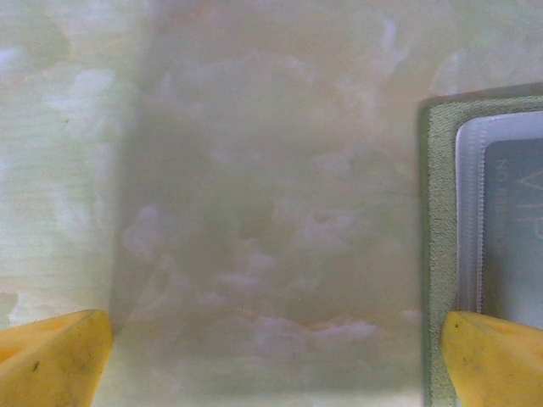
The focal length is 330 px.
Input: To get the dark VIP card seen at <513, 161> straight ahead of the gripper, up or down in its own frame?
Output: up
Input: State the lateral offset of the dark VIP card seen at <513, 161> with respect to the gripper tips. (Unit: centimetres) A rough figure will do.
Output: right 6 cm
